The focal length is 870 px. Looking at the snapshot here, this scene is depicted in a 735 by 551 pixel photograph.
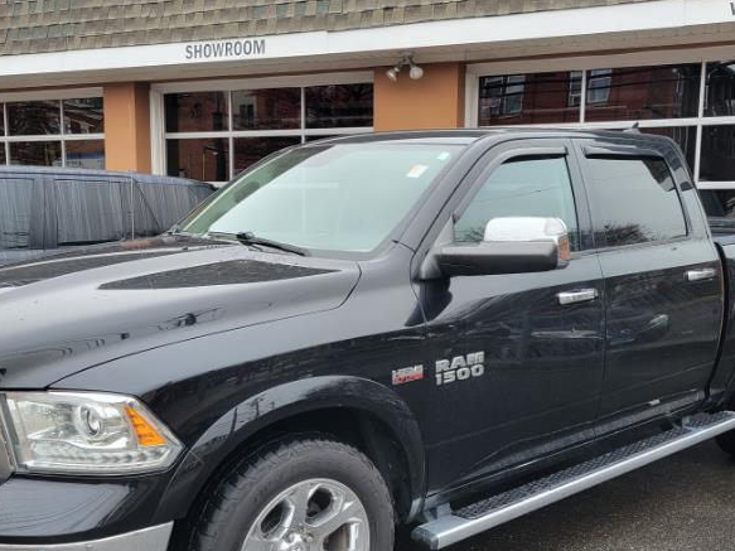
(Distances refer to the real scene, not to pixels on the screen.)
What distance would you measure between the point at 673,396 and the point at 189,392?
117 inches

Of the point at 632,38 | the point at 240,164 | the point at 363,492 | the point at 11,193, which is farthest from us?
the point at 240,164

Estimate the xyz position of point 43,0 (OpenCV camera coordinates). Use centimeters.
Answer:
(-389, -329, 1061)

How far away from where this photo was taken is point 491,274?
132 inches

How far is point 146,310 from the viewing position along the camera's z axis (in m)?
2.78

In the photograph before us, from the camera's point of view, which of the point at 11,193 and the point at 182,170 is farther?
the point at 182,170

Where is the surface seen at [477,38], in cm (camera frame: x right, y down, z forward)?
(101, -219, 826)

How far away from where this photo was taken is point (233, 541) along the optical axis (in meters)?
2.73

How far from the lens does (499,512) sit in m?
3.52

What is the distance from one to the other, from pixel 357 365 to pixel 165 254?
40.6 inches

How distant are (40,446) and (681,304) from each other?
10.8 ft

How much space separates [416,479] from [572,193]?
65.4 inches

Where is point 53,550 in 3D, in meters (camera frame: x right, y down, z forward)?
(-0.90, 0.79, 2.46)

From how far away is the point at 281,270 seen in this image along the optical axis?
10.8 ft

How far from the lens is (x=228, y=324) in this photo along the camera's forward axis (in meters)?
2.85

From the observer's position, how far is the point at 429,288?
3407 millimetres

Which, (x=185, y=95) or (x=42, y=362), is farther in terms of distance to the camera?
(x=185, y=95)

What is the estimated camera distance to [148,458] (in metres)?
2.58

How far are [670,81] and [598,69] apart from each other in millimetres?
685

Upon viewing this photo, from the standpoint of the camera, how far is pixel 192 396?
2666mm

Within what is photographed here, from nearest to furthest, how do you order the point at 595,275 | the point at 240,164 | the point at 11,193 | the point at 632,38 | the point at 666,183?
the point at 595,275 → the point at 666,183 → the point at 11,193 → the point at 632,38 → the point at 240,164

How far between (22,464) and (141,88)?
8809 mm
